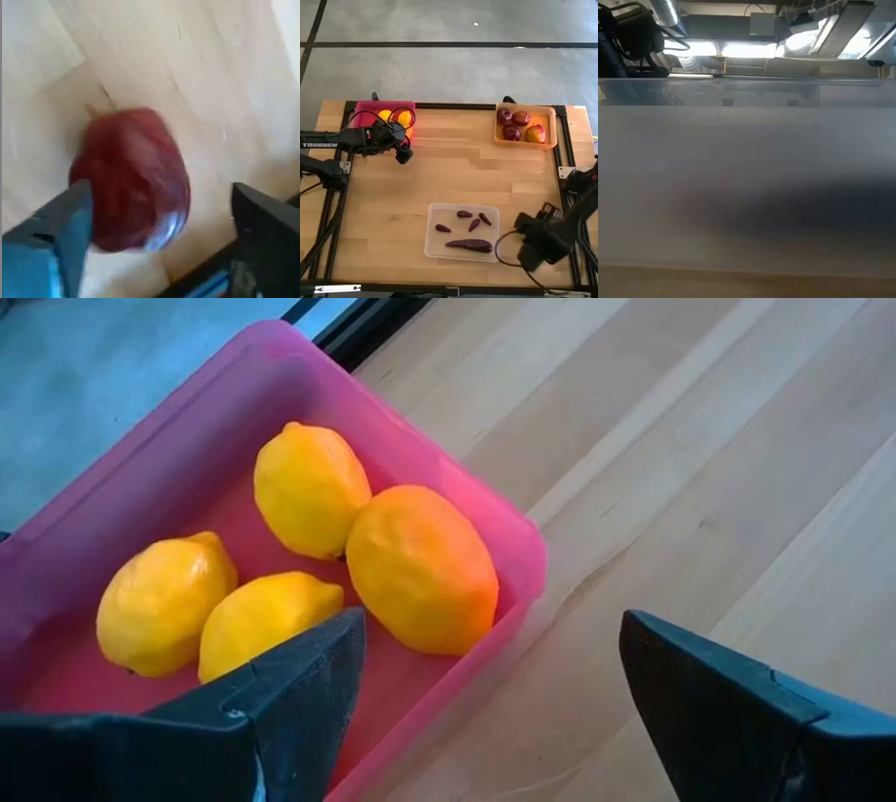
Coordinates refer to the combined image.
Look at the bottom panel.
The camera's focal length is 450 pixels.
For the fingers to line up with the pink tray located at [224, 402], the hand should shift 12 centimeters to the left.
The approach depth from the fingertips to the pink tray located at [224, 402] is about 14 centimeters.
